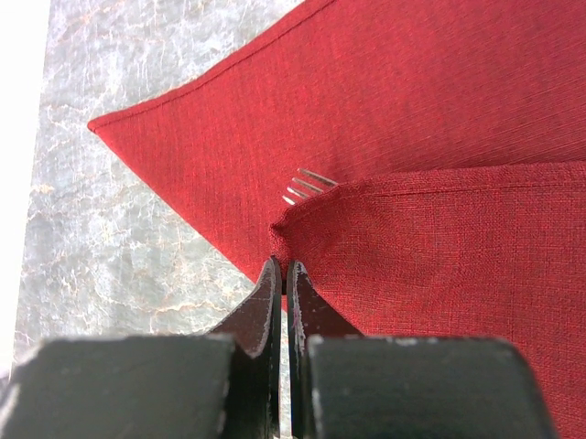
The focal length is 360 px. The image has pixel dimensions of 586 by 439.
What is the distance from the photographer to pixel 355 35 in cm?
20.9

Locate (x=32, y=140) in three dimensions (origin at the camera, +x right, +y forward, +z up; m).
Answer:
(-0.345, 0.472, 0.107)

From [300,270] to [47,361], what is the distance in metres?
0.103

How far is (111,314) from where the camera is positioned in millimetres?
360

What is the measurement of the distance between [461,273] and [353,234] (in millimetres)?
57

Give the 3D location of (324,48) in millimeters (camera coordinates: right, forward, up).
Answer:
(21, 221, 107)

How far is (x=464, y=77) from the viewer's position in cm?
17.5

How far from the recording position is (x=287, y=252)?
15.6 cm

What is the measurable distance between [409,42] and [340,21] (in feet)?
0.159

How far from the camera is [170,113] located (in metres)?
0.297

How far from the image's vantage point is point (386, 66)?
198 millimetres

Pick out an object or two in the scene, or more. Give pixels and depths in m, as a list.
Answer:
- fork [311,185]: 0.221 m

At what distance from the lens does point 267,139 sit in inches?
9.58

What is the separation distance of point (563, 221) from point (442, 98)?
80 mm

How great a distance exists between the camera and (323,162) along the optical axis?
0.218 meters

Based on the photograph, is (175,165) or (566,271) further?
(175,165)

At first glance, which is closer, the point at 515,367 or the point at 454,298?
the point at 515,367

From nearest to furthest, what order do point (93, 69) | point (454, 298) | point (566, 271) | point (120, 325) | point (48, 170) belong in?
point (566, 271) → point (454, 298) → point (120, 325) → point (93, 69) → point (48, 170)
